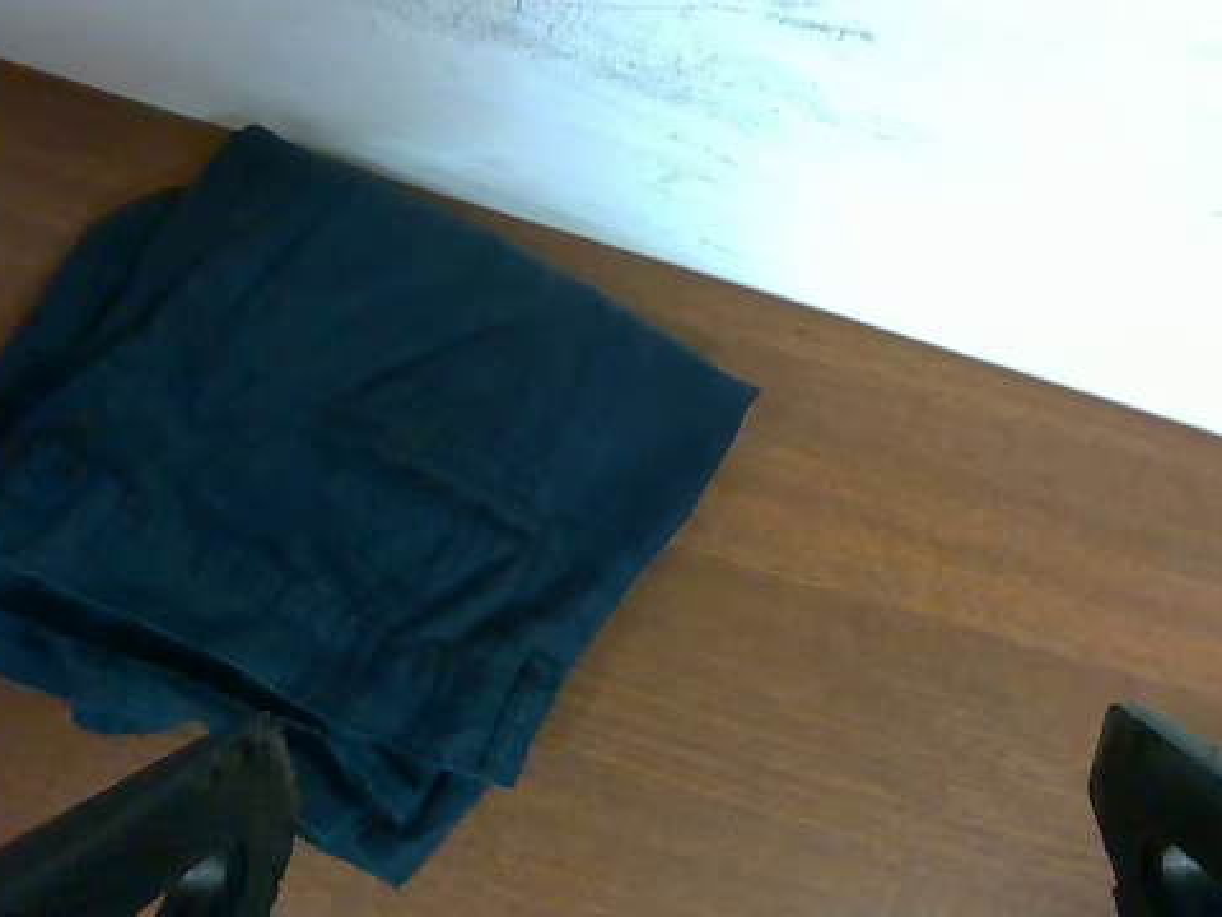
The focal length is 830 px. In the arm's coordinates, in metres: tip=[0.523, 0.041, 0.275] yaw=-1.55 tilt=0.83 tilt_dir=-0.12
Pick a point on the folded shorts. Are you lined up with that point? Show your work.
Folded shorts: at (319, 510)
Going straight down, the gripper lands at: (591, 769)
Error right in the image ≈ -0.119 m
Error up in the image ≈ 0.097 m
Image right, in the arm's axes = (cos(yaw), sin(yaw)) = (cos(-1.55), sin(-1.55)) = (0.021, -1.000)
Image up, in the arm's axes = (-sin(yaw), cos(yaw)) = (1.000, 0.021)
Move = error right * image right + error up * image up = -0.119 * (0.021, -1.000) + 0.097 * (1.000, 0.021) = (0.095, 0.121) m
Target = tip + move = (0.523, 0.041) + (0.095, 0.121) = (0.618, 0.162) m
Distance to move = sqrt(0.095^2 + 0.121^2) = 0.154 m
Lined up (within 0.02 m)? 0.154 >= 0.02, so no
